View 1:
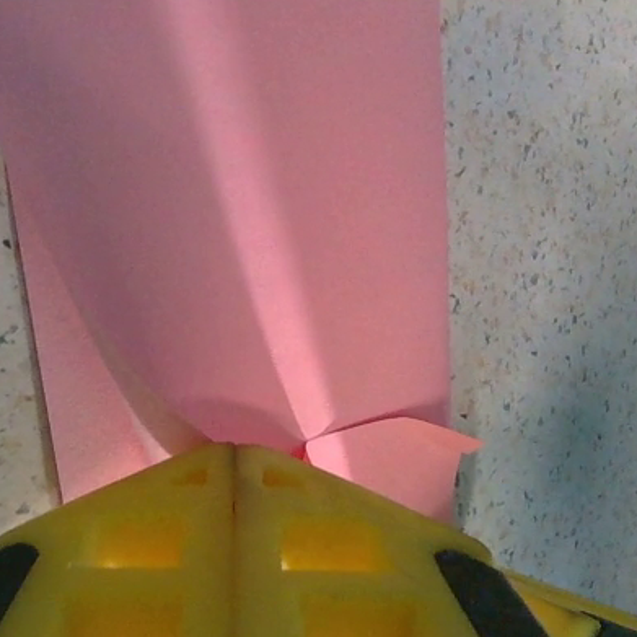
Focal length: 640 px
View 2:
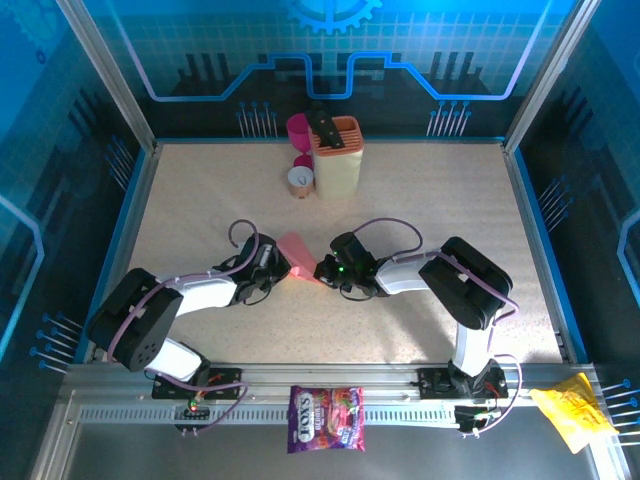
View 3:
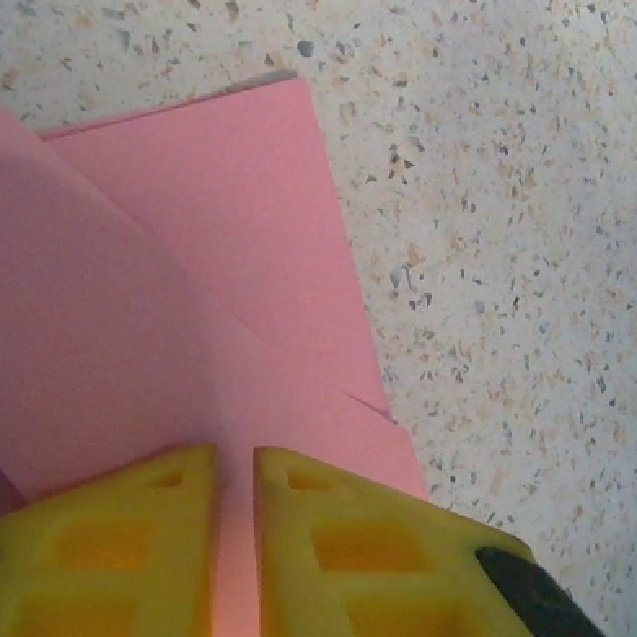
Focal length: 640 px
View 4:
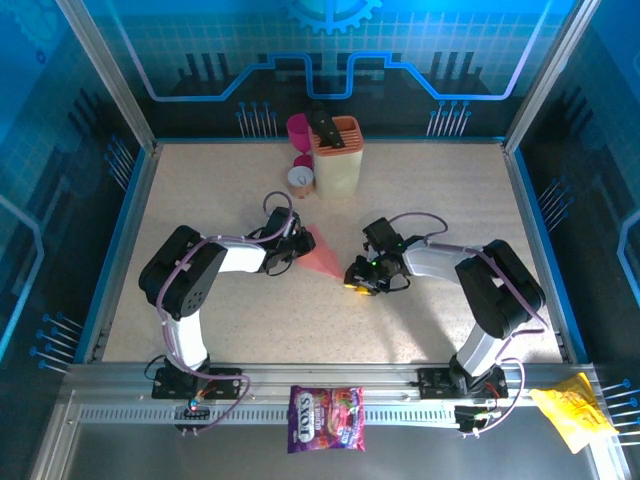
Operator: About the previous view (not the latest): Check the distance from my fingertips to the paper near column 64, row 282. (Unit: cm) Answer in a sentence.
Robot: The paper near column 64, row 282 sits 4cm from the gripper's fingertips.
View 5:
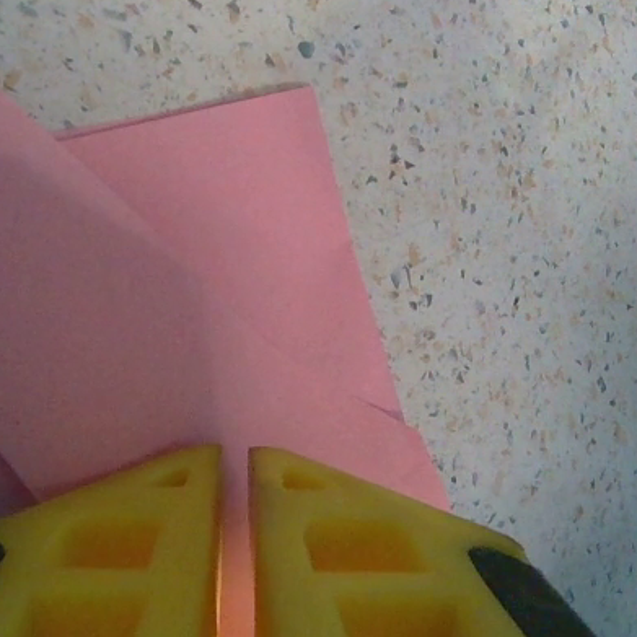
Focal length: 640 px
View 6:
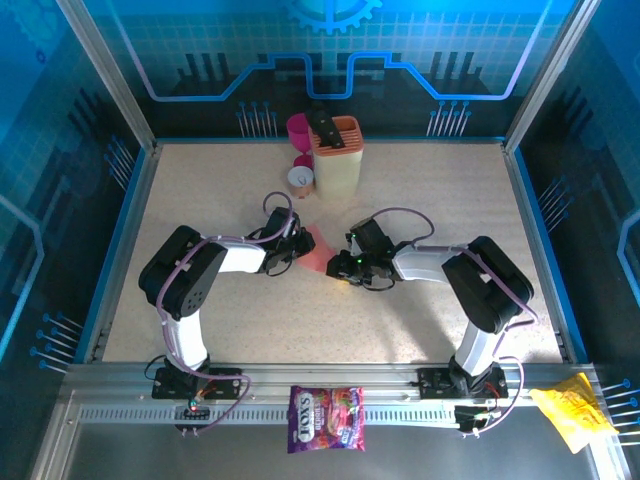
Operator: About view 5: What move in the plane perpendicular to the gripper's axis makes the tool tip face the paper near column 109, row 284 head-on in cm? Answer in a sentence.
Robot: Lining up the fingers on the paper near column 109, row 284 means moving them 2cm to the left and 3cm up.
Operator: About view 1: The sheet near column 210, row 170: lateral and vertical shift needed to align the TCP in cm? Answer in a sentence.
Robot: Depth aside, aligning with the sheet near column 210, row 170 needs a move of 0cm to the left and 4cm up.
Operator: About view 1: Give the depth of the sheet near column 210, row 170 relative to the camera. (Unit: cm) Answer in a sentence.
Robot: Relative to the camera, the sheet near column 210, row 170 sits at a depth of 11cm.
